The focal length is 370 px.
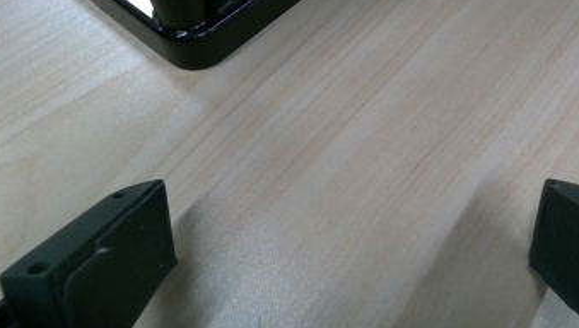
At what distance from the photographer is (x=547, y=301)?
0.088 meters

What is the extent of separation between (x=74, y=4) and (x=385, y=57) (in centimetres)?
11.8

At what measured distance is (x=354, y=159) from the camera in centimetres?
10.9

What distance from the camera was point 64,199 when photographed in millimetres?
108

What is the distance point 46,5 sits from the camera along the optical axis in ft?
0.478

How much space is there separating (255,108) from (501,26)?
0.095 meters

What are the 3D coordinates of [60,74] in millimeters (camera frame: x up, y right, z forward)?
(30, -77, 130)

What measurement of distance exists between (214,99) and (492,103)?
90mm

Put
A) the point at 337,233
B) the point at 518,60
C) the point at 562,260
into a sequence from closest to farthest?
the point at 562,260, the point at 337,233, the point at 518,60

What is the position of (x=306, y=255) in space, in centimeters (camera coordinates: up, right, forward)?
(-2.4, 0.5, 9.7)

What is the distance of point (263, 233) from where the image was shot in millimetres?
100

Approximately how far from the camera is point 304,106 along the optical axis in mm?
118

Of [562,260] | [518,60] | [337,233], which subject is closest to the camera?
[562,260]

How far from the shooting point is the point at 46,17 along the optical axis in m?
0.143

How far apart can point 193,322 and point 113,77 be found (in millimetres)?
85

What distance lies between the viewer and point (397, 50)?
5.02 inches

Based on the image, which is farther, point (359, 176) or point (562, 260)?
point (359, 176)

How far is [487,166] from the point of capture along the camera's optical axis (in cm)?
10.5

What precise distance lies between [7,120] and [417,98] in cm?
13.0

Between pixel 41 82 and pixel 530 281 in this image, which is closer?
pixel 530 281

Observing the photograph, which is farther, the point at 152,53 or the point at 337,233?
the point at 152,53

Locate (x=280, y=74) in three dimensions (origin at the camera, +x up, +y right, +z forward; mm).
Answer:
(30, -3, 125)

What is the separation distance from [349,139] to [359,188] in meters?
0.017
